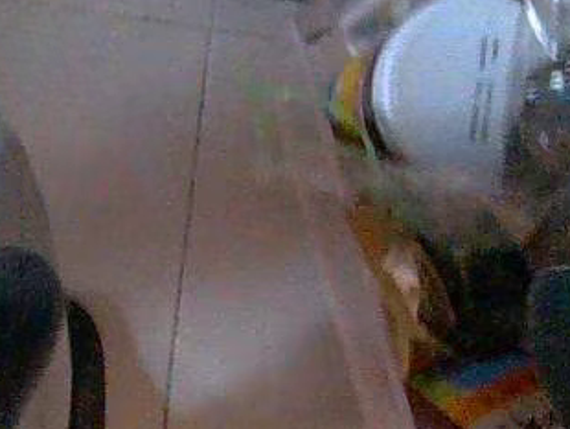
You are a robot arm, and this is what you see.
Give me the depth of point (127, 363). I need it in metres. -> Approximately 0.524 m.
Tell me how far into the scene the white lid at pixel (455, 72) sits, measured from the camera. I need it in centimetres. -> That's 30.7 cm.
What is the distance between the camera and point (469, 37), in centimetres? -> Roughly 30.7 cm.
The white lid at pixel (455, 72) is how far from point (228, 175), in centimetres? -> Estimated: 25.4 cm.
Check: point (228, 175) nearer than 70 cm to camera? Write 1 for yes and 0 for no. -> 1
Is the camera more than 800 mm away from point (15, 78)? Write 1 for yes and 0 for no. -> 0
